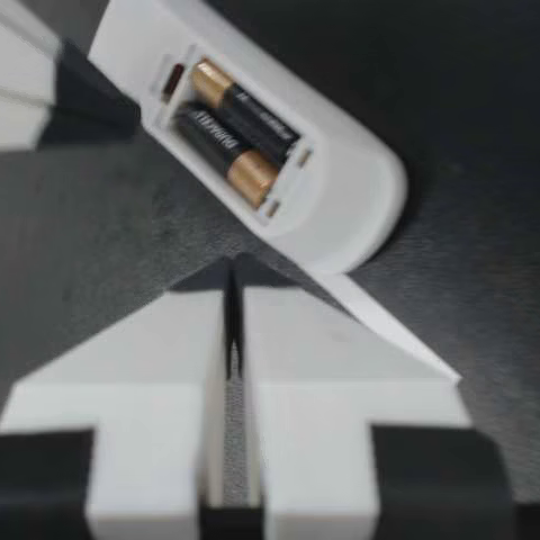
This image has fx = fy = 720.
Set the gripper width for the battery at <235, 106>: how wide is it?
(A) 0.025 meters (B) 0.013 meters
(B)
